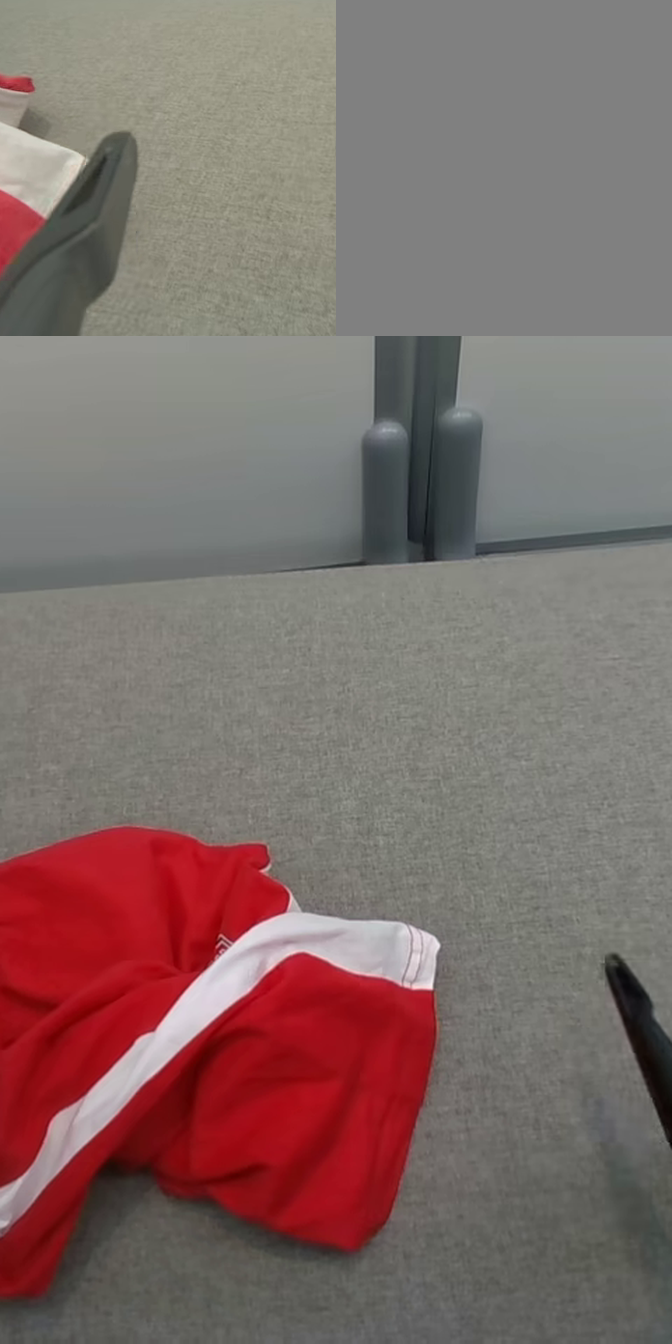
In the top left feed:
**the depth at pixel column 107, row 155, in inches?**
Approximately 4.1 in.

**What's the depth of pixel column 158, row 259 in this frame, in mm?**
Approximately 223 mm.

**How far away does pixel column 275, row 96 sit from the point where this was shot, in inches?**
Approximately 11.1 in.

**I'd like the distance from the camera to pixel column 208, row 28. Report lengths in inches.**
Approximately 14.0 in.

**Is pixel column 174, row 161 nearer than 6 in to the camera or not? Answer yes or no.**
No.

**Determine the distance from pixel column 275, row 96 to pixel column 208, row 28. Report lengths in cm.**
Approximately 10.1 cm.

